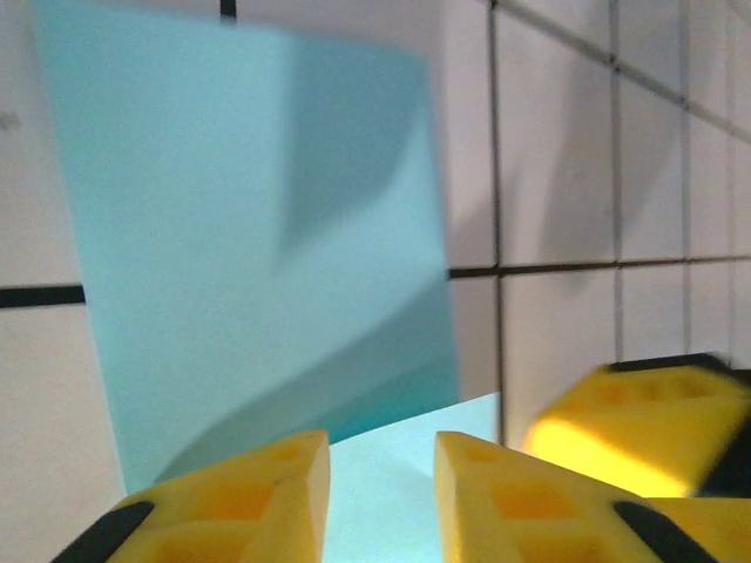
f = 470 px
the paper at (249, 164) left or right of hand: left
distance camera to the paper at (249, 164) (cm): 11.0
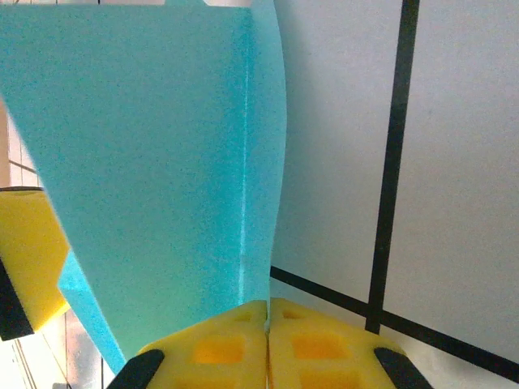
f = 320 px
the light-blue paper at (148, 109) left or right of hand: left
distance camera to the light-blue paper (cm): 7.6
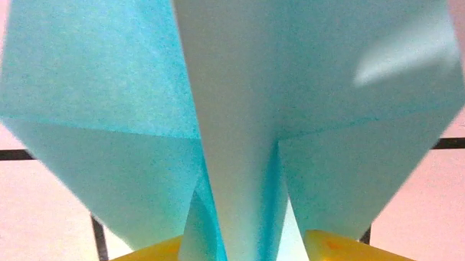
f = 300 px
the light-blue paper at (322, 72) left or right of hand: right
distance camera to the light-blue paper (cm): 9.6
